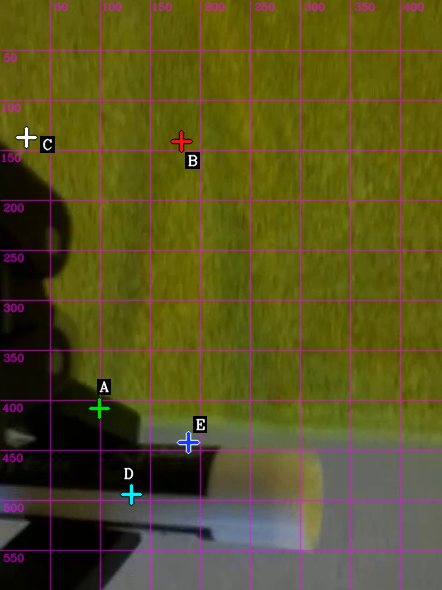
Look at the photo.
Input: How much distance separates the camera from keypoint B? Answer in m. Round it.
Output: 0.26 meters
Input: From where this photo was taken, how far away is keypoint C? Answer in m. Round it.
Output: 0.28 meters
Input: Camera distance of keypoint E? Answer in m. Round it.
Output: 0.24 meters
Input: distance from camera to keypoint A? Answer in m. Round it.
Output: 0.14 meters
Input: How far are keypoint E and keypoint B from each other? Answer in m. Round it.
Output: 0.10 meters
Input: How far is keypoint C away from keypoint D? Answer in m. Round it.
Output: 0.17 meters
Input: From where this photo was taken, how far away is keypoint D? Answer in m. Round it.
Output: 0.15 meters
